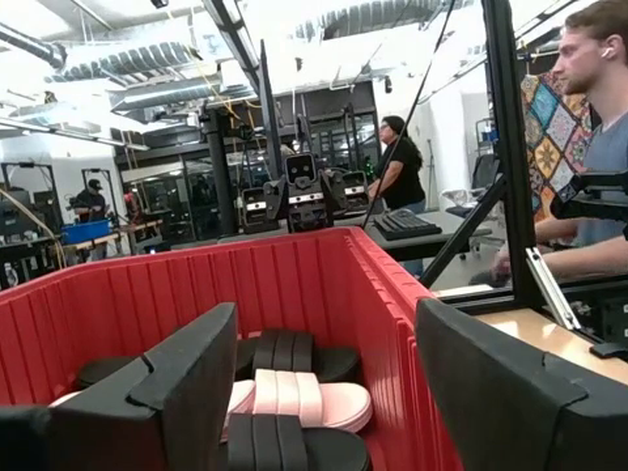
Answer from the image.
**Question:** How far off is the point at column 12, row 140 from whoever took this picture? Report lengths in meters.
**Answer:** 5.192 meters

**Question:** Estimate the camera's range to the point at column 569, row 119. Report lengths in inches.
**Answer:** 147.9 inches

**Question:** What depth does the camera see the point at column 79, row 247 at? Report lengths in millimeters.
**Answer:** 4606 millimeters

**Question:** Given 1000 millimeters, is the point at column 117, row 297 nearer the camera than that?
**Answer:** Yes

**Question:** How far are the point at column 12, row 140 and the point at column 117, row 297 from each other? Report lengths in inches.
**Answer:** 235.4 inches

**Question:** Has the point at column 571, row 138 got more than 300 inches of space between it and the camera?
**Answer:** No

